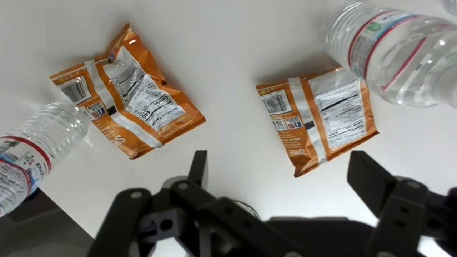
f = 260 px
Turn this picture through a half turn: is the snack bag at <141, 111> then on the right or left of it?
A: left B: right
B
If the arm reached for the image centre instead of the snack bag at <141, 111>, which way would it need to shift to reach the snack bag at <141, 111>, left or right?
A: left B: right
A
